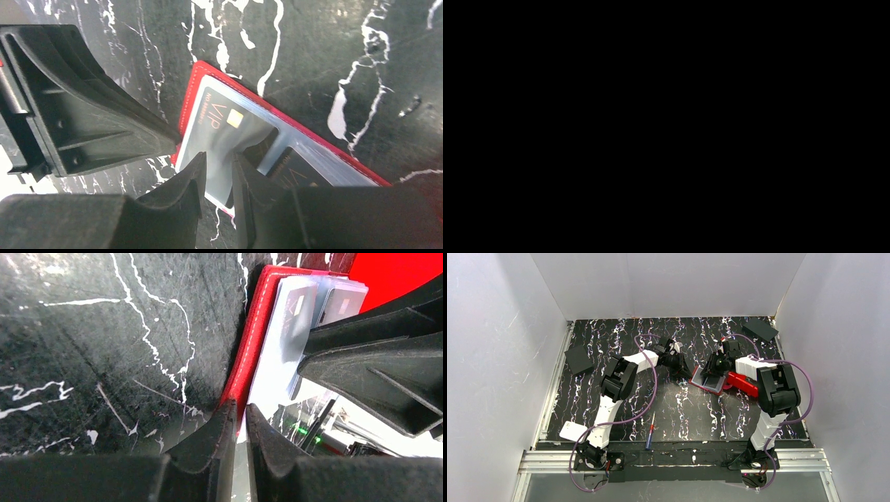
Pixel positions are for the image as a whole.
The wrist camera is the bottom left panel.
Measured from the camera, the holder near (252, 336) is 0.13 m away.
